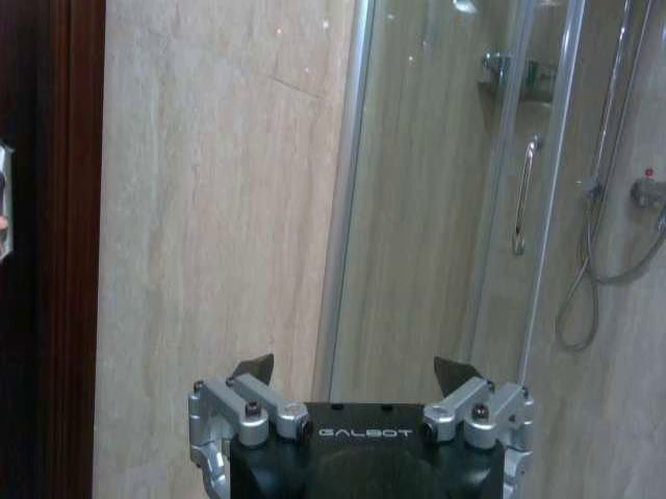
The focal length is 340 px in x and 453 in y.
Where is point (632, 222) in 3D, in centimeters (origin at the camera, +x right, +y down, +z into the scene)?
(94.3, -7.4, 107.1)

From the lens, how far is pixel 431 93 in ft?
2.29

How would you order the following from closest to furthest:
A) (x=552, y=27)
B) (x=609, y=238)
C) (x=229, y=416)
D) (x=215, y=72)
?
(x=229, y=416) < (x=552, y=27) < (x=215, y=72) < (x=609, y=238)

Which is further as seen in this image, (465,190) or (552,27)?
(465,190)

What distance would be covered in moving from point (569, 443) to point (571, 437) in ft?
0.06

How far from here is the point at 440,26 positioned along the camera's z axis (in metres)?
0.69

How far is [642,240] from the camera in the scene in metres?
1.05

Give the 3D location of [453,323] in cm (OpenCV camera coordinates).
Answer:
(22.5, 10.1, 65.0)

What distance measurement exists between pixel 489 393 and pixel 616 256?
1280mm

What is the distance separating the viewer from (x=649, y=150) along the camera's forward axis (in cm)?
104.2

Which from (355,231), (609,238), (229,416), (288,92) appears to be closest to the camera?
(229,416)

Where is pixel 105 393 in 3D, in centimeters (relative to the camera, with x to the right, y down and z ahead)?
(-39.8, 18.1, 58.3)

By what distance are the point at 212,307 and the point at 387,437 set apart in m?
0.62

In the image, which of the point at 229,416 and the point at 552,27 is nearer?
the point at 229,416

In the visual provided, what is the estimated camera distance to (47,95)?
1.592ft

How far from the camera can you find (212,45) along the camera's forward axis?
60.5 centimetres

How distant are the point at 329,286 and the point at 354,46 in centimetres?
43.7

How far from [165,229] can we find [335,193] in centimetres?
39.1

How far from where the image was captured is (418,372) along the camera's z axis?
702 mm

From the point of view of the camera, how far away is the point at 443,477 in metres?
0.11

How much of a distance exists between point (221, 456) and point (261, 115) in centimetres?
61.2

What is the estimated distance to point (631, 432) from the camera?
3.496 feet

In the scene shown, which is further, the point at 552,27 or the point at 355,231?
the point at 355,231
